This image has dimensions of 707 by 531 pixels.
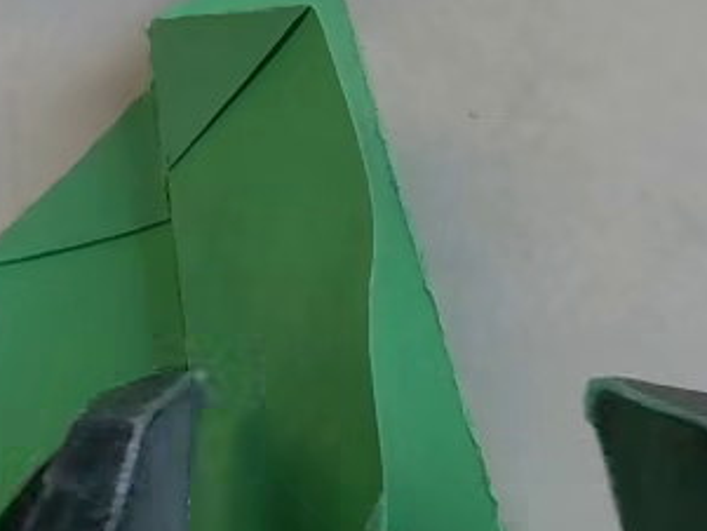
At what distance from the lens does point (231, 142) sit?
144 millimetres

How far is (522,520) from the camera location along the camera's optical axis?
0.117m

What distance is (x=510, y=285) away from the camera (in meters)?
0.138

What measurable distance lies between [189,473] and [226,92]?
0.261ft

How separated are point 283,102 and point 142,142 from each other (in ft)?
0.114

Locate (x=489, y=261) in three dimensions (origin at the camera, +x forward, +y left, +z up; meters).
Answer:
(0.141, -0.021, 0.001)

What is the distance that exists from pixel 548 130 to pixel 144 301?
0.235 ft

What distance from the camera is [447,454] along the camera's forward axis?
0.122 m

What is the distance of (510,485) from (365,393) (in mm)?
23

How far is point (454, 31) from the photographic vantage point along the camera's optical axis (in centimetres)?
17.0

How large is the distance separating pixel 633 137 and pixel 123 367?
89 mm

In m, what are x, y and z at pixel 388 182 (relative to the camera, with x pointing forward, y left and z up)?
(0.139, -0.005, 0.012)

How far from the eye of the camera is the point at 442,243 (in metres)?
0.144

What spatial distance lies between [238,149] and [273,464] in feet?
0.169

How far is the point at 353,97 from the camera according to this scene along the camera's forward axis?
0.157 metres

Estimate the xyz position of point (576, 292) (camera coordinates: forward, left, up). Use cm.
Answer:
(13.6, -3.3, -0.4)

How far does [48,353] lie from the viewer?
136 mm

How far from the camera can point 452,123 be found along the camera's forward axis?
0.517 feet
